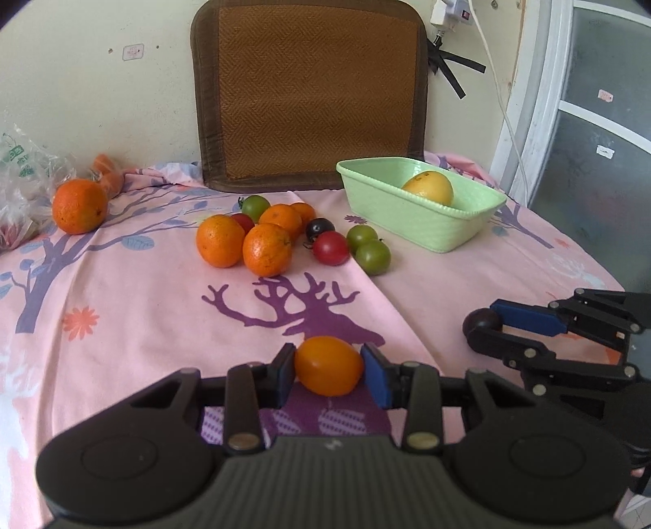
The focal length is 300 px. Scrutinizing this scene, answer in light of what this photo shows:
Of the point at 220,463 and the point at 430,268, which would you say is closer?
the point at 220,463

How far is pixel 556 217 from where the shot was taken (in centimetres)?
51.9

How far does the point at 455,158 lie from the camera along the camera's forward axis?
554mm

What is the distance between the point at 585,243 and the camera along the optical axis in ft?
1.51

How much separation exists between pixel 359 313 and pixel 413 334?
1.60 inches

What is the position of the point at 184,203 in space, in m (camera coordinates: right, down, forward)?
(-0.181, -0.093, 0.329)

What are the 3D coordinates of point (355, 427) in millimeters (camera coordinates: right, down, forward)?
(11, 73, 138)

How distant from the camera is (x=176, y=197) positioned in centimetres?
34.5

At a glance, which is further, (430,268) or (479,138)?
(479,138)

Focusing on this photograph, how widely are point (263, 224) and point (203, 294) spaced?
66 millimetres

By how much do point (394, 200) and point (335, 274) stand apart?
10.2 centimetres

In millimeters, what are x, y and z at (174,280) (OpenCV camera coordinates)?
(-120, 0, 207)

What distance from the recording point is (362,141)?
0.47 m

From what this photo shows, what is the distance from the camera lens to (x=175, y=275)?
0.698ft

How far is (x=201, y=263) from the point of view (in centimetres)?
23.0

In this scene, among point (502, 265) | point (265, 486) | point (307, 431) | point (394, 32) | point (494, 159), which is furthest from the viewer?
point (494, 159)

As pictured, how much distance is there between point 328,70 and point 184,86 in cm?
22.0

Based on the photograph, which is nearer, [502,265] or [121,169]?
[502,265]

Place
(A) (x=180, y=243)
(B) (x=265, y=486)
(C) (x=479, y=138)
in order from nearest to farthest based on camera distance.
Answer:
(B) (x=265, y=486), (A) (x=180, y=243), (C) (x=479, y=138)

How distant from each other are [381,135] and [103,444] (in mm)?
535

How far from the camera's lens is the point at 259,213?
0.28 metres

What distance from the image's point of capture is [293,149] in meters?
0.44

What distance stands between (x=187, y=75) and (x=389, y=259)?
0.39 metres
